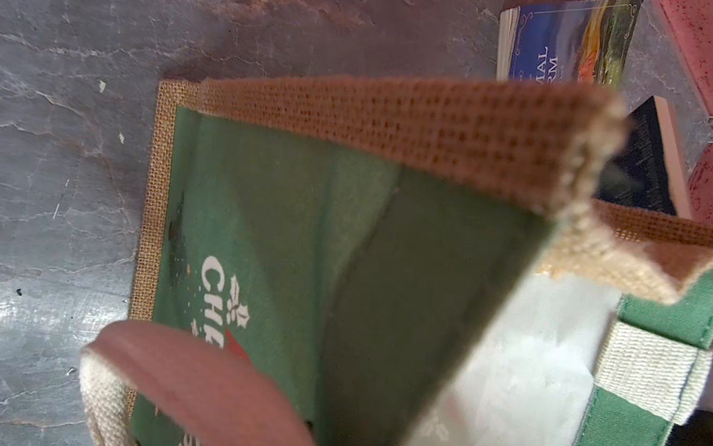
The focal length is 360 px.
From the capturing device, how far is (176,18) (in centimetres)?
21.7

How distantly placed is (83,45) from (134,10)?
1.37 inches

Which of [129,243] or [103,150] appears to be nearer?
[103,150]

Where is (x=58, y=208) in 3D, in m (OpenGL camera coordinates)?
(-0.184, 0.008, -0.204)

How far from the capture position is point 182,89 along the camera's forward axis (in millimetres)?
223

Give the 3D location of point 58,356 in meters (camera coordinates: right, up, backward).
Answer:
(-0.202, -0.085, -0.222)

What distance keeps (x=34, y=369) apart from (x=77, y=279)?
0.06 metres

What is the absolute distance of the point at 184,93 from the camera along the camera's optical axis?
221 millimetres

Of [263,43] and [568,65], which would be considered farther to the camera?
[568,65]

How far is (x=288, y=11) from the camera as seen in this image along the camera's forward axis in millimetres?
253

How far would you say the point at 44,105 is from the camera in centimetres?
19.0

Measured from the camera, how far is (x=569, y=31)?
0.40m

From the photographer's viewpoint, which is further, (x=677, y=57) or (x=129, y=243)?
(x=677, y=57)

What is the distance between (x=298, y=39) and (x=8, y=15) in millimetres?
167

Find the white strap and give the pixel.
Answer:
[223,414]

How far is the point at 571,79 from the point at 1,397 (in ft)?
1.90

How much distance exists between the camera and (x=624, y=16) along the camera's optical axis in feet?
1.46

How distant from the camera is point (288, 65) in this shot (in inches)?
10.34
